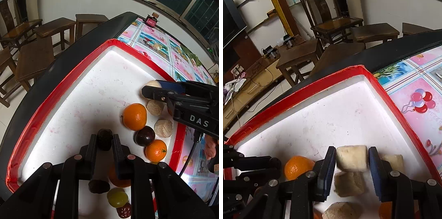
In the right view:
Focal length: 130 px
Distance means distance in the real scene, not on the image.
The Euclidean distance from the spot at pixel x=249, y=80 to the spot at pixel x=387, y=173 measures 1.72 metres.
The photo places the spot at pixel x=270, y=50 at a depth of 1.32 metres.
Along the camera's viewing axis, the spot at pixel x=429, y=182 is 0.05 metres out.
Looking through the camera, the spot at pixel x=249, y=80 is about 1.32 metres away.
